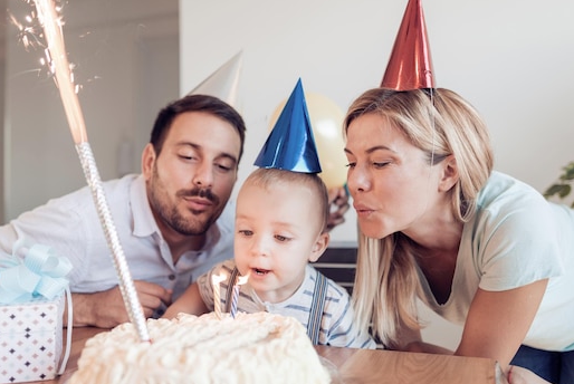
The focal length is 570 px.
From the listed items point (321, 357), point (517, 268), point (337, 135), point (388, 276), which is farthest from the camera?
point (337, 135)

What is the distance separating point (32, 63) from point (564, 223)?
8.29 ft

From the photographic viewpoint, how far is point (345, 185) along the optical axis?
177 cm

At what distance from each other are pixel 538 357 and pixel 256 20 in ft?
5.63

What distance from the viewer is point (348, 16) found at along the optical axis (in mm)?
2297

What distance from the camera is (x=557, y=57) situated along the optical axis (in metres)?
2.03

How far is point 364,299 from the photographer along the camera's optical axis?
129 cm

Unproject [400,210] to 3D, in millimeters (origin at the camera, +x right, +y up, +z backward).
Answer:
(234, -38, -1178)

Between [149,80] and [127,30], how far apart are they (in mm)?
355

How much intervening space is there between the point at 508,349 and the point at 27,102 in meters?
3.31

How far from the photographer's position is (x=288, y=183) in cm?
120

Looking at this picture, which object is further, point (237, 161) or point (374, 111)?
point (237, 161)

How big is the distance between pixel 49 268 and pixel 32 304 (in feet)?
0.22

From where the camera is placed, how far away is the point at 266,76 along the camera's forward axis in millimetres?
2445

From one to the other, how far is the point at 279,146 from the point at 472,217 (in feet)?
1.44

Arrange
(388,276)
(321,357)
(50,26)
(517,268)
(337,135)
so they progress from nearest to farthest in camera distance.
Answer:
(50,26)
(321,357)
(517,268)
(388,276)
(337,135)

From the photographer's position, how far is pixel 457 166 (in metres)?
1.19

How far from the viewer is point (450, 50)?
7.00ft

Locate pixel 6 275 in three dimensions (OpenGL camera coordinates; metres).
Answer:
(-0.42, -0.12, -0.87)

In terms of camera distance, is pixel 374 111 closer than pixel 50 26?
No

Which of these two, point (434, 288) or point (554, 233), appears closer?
point (554, 233)

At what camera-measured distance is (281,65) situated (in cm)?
241

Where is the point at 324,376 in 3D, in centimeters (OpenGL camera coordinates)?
(5, -24, -74)
